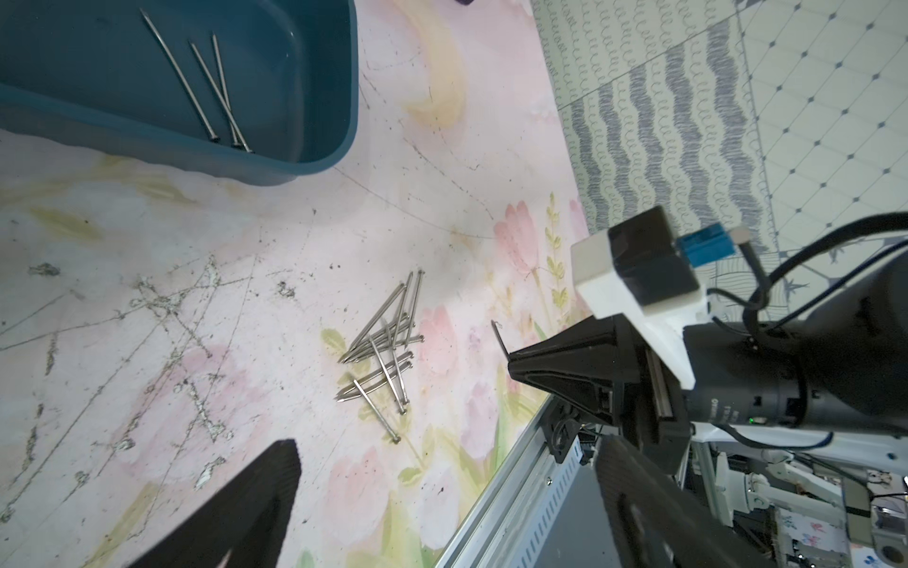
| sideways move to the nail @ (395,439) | 1.8 inches to the left |
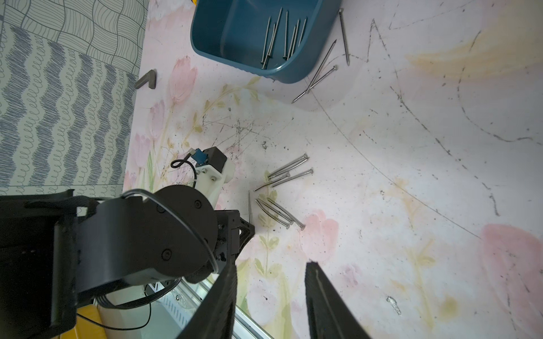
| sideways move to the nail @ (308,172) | 2.2 inches to the right |
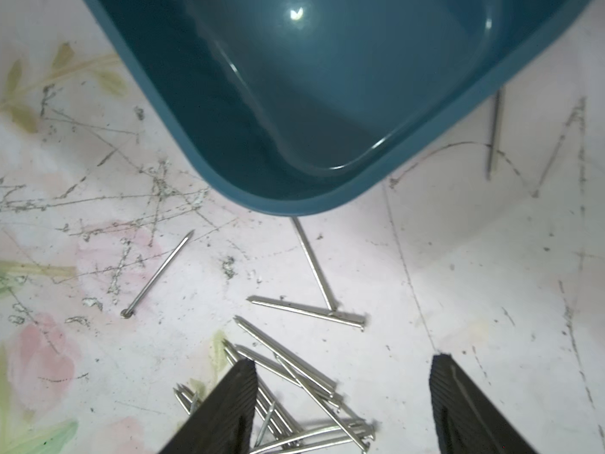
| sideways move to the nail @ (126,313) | 5.7 inches to the left |
